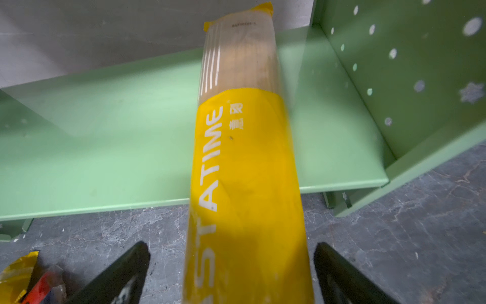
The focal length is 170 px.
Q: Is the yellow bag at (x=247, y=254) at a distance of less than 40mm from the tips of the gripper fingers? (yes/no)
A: Yes.
